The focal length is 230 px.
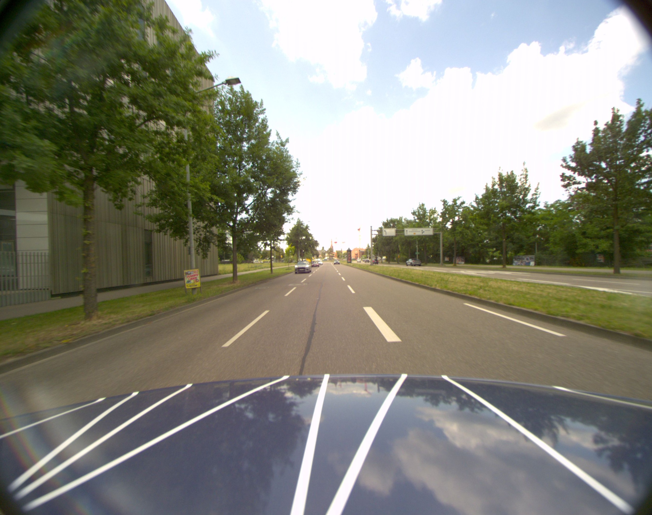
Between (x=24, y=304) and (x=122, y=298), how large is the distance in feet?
10.5

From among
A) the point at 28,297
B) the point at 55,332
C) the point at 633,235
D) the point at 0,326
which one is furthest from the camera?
the point at 633,235

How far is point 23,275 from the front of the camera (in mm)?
9847

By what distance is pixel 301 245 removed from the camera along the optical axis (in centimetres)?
4579

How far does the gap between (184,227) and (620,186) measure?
2684 cm

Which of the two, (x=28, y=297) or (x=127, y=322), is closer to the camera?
(x=127, y=322)

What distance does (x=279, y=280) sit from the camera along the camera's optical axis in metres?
19.6

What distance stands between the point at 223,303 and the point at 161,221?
245 inches

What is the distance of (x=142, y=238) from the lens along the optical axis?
16.2 m

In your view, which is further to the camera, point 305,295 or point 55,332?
point 305,295

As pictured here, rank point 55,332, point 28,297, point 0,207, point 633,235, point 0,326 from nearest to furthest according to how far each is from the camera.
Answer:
1. point 55,332
2. point 0,326
3. point 28,297
4. point 0,207
5. point 633,235

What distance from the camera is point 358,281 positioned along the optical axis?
1504cm

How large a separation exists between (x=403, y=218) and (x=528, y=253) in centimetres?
2651

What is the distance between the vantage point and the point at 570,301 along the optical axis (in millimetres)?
6125

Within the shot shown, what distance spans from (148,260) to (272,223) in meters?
9.50

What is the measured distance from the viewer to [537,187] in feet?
71.8

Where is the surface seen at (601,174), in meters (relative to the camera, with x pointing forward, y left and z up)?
(14.86, -17.82, 5.55)

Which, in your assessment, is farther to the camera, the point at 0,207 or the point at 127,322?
the point at 0,207

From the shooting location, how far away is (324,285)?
14.4 m

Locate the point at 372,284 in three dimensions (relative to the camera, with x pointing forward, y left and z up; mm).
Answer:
(12751, -2525, -1380)

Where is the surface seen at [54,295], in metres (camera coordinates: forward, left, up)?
(10.93, 13.04, -1.68)

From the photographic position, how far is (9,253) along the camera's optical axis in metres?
10.8

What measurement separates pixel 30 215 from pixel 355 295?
15679 mm
